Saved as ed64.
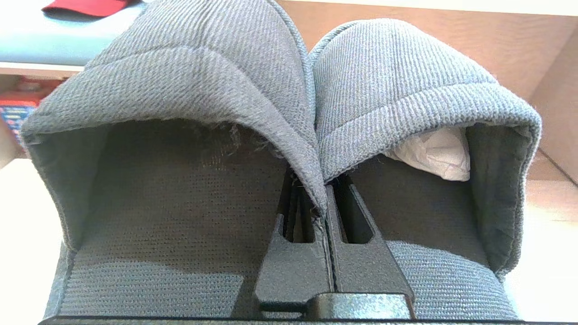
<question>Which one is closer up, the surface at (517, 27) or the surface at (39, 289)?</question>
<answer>the surface at (39, 289)</answer>
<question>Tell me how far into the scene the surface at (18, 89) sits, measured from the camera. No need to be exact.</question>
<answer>35 inches</answer>
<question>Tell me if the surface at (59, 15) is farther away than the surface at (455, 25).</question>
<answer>no</answer>
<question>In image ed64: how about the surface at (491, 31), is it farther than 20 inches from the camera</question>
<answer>yes</answer>
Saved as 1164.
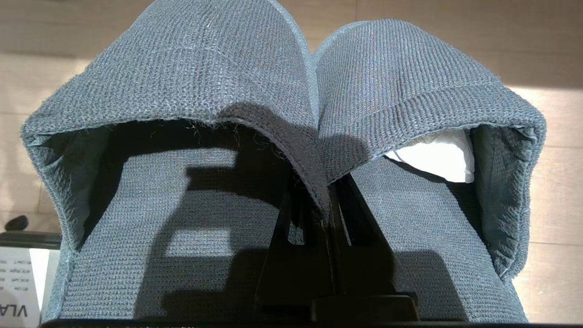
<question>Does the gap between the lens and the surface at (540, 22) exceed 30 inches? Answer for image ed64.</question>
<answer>yes</answer>
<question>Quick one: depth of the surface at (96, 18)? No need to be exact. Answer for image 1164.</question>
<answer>24 inches</answer>
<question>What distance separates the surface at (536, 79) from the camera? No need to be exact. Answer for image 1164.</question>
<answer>23 inches</answer>
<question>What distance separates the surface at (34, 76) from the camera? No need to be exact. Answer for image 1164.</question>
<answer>23 inches</answer>
